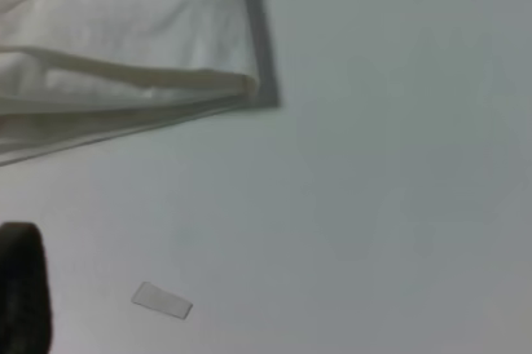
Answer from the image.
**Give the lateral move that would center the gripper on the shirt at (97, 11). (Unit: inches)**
5.2 inches to the left.

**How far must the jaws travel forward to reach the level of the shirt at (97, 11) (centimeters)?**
About 34.2 centimeters.

